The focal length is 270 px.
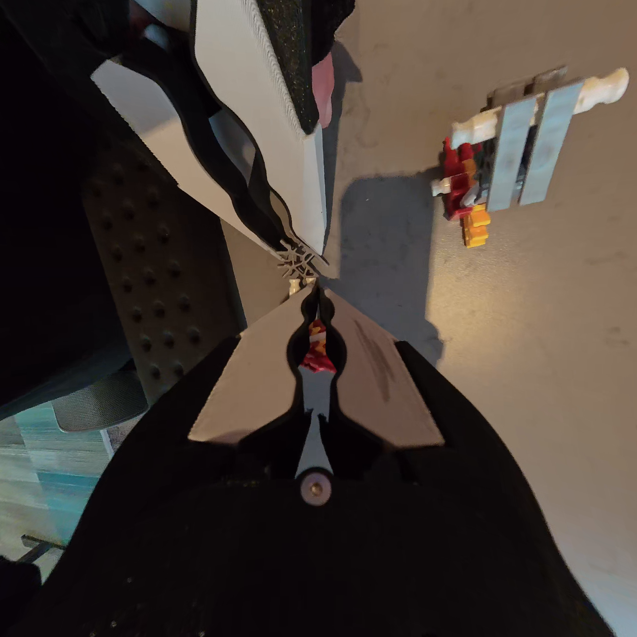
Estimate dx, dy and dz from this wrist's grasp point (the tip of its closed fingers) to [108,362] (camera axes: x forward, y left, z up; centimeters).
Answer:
(14.6, 23.6, -6.4)

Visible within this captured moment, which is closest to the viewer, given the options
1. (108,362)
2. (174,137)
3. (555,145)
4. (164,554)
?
(164,554)

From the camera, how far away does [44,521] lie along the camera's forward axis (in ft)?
6.44

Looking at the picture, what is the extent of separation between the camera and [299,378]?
8.1 centimetres

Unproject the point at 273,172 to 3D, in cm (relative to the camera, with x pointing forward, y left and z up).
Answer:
(10.7, 1.8, 5.9)

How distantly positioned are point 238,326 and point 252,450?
119 millimetres

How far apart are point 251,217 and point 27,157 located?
0.583ft

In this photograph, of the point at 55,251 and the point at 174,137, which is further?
the point at 55,251

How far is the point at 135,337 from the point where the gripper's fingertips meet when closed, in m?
0.14

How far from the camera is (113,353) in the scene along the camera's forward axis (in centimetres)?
29.5

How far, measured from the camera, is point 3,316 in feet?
0.62

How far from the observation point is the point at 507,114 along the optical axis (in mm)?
61

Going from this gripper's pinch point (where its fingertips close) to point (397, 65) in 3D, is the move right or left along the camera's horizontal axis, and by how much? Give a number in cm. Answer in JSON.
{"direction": "right", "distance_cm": 3.7}

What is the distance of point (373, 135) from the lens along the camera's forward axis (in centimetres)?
13.7

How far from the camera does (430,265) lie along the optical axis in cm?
13.9

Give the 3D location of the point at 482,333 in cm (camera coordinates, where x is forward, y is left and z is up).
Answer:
(13.7, -8.4, -0.8)

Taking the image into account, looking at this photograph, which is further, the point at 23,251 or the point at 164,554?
the point at 23,251

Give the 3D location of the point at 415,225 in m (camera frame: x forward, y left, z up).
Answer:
(0.138, -0.050, 0.048)

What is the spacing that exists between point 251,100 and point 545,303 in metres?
0.15

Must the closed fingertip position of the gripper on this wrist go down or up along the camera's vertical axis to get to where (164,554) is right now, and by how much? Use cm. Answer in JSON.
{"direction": "down", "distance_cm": 5.3}

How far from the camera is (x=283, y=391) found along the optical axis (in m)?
0.08

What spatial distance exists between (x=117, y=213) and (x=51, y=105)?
0.09 meters

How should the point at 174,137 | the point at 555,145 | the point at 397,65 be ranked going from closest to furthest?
the point at 555,145, the point at 174,137, the point at 397,65

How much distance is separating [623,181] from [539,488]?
14.9cm

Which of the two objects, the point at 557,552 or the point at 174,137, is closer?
the point at 557,552

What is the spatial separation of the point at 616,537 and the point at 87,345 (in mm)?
396

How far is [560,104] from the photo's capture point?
0.06m
